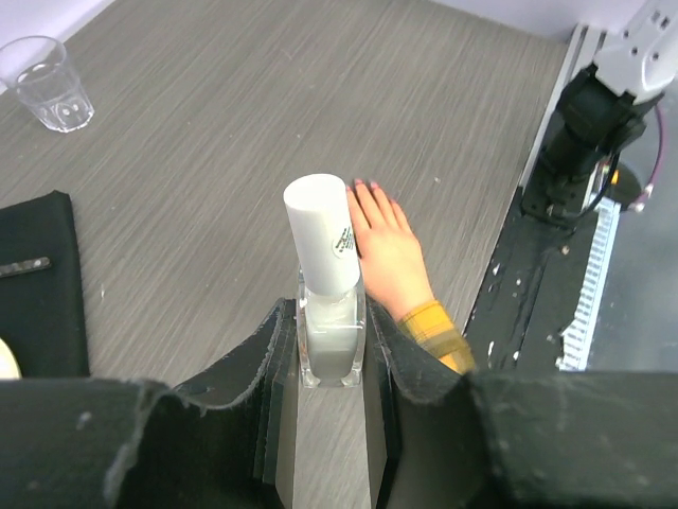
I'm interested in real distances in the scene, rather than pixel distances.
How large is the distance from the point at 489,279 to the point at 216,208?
0.33m

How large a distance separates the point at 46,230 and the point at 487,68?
63.9cm

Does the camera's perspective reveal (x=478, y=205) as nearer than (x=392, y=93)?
Yes

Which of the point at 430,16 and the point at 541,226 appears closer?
the point at 541,226

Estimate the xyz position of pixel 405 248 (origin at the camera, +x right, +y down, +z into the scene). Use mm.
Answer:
(71, -9, 455)

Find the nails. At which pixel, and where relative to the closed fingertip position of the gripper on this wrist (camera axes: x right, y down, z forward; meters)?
(373, 186), offset (0.044, -0.105, 0.364)

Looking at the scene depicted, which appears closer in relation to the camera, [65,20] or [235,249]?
[235,249]

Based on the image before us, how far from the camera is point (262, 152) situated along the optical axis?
0.55 meters

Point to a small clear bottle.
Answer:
[331, 341]

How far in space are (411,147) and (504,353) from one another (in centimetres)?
28.6

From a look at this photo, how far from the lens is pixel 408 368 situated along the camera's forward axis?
8.3cm

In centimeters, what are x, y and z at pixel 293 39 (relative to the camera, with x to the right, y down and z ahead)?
(-7.2, -33.8, 64.5)

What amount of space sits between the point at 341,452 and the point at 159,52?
610 mm

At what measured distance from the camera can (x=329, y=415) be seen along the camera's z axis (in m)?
0.41

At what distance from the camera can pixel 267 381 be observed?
8.1 cm

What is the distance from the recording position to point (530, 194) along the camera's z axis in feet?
1.70

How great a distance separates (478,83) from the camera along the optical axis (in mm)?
617

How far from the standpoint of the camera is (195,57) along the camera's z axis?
62.0 cm

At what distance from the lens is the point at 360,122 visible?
0.57 metres
